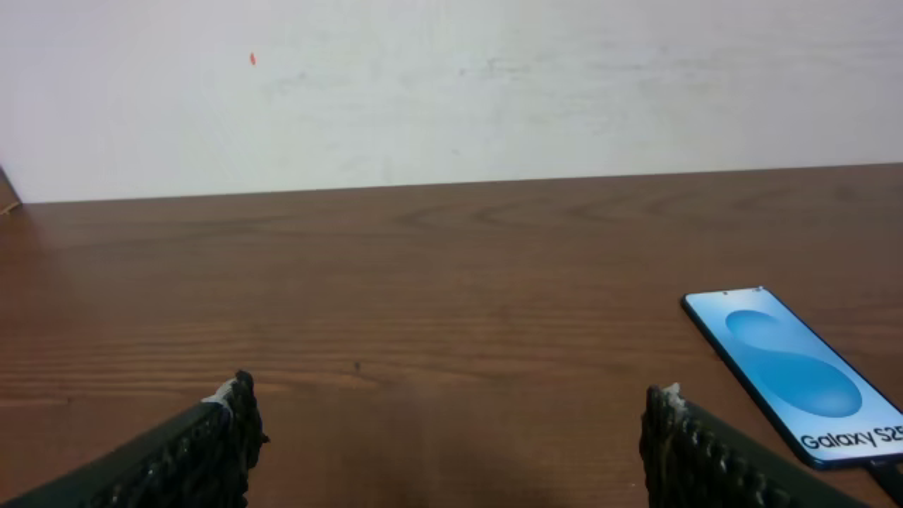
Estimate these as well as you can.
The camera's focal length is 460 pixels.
Operator: What's the remaining forward stroke to the phone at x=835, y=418? Use a full sentence.
Robot: Counting only the direction the gripper points, the phone is ahead of the jaw tips by 0.132 meters.
Operator: Gripper needs to face the phone. What's the shift across and up/down? Use a full sentence.
Robot: Pointing the fingers straight at the phone calls for a shift of 0.230 meters to the right and 0.137 meters down.
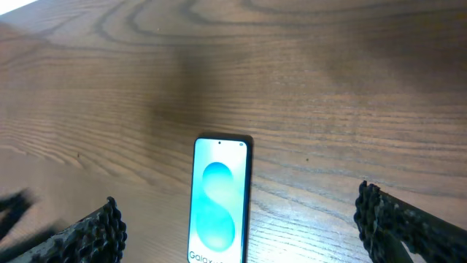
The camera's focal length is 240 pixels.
Operator: What's the remaining forward stroke to the phone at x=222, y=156? Use a full sentence.
Robot: Counting only the direction the gripper points, the phone is ahead of the jaw tips by 0.163 meters.
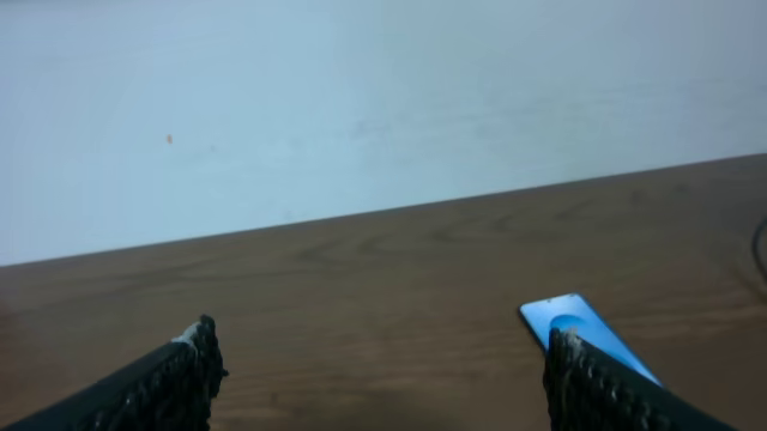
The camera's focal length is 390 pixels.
Operator: What's the remaining forward stroke to the phone? Use a full sentence.
Robot: Counting only the direction the gripper points, the phone is ahead of the jaw tips by 0.258 meters.
